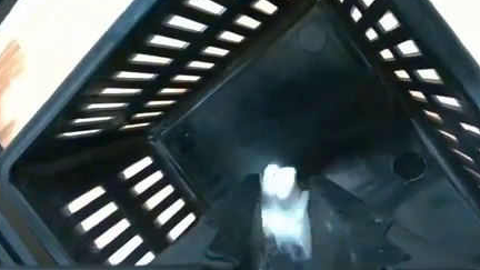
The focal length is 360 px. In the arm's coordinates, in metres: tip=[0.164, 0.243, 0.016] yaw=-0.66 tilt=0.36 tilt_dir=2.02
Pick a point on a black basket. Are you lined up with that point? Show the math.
Black basket: pixel (283, 57)
Where the gripper would land: (300, 170)
Error right in the picture ≈ -0.006 m
Error up in the picture ≈ 0.040 m
Picture right, in the arm's axes = (cos(yaw), sin(yaw)) = (cos(-0.66), sin(-0.66)) = (0.790, -0.613)
Picture up, in the arm's axes = (-sin(yaw), cos(yaw)) = (0.613, 0.790)
Move = error right × picture right + error up × picture up = -0.006 × (0.790, -0.613) + 0.040 × (0.613, 0.790) = (0.020, 0.035) m
New position = tip + move = (0.164, 0.243) + (0.020, 0.035) = (0.184, 0.278) m
Distance to move = √(0.020² + 0.035²) = 0.040 m
Lined up (within 0.02 m)? 0.040 ≥ 0.02, so no
